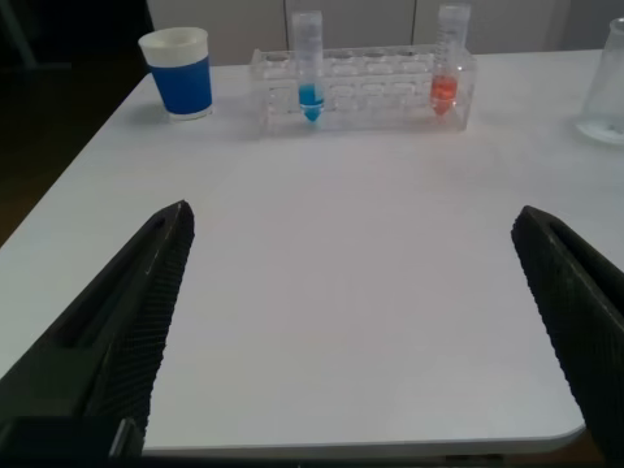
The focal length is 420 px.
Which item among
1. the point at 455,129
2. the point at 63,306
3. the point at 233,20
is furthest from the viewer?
the point at 233,20

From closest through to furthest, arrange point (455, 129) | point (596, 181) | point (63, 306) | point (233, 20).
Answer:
point (63, 306)
point (596, 181)
point (455, 129)
point (233, 20)

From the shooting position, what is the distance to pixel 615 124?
425mm

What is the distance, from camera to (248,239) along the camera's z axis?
0.343m

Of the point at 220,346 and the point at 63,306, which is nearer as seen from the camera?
the point at 220,346

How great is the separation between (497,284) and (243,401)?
0.614ft

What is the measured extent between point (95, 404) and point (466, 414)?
0.683ft

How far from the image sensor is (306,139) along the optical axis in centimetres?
46.6

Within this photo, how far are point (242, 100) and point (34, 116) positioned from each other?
2.422 metres

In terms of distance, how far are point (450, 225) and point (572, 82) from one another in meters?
0.371

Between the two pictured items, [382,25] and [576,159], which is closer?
[576,159]

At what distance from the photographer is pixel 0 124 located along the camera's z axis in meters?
2.342

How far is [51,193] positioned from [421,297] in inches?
14.34

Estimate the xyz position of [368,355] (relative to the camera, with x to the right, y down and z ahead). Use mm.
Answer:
(34, 74, 255)

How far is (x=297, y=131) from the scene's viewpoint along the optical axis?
477mm

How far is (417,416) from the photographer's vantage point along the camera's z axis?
0.737ft

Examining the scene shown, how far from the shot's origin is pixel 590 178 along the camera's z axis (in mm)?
387

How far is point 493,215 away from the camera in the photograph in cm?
35.2

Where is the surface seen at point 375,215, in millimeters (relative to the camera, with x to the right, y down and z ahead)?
(54, -16, 359)

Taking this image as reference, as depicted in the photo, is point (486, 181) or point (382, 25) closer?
point (486, 181)

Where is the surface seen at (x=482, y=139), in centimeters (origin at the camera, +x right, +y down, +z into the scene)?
(18.4, -10.2, 45.1)

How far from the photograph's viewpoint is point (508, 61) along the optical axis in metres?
0.615

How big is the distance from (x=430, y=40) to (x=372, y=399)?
4.267ft
